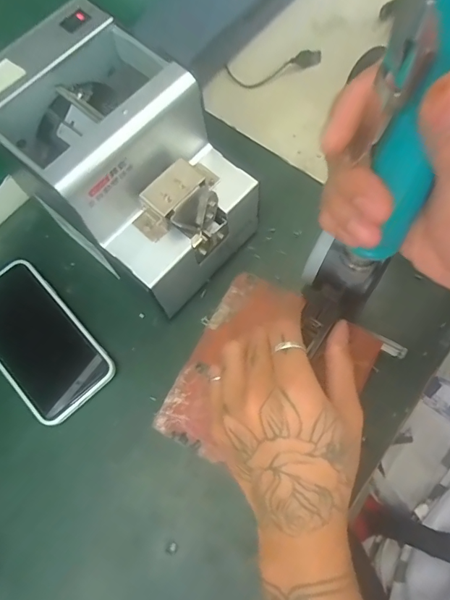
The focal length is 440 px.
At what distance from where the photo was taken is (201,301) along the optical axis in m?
0.405

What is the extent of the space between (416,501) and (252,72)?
0.525m

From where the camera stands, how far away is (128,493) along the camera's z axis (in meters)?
0.351

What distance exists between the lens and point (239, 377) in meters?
0.276

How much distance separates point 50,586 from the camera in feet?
1.082

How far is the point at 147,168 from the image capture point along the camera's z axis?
1.153 feet

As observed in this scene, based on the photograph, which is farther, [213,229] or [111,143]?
[213,229]

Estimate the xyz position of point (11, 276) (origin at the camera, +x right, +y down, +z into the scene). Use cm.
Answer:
(-19.4, -2.1, 41.2)

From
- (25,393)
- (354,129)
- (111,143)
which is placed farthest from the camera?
(25,393)

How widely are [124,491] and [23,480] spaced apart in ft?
0.264

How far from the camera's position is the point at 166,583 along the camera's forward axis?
1.080ft

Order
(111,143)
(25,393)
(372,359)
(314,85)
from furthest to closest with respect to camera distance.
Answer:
(314,85) → (25,393) → (372,359) → (111,143)

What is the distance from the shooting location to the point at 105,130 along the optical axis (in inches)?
11.75

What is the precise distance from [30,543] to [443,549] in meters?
0.355

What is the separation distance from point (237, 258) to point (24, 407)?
0.737ft

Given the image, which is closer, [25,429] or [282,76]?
[25,429]

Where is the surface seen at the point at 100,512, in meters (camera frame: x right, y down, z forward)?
(-0.098, 0.168, 0.347)

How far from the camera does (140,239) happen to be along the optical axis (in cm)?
33.7

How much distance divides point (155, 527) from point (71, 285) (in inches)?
8.83

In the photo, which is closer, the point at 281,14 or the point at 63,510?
the point at 63,510

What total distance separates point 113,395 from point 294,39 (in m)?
0.436

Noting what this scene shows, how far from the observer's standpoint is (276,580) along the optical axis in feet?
0.831

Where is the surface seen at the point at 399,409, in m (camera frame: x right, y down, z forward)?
(0.148, 0.092, 0.355)
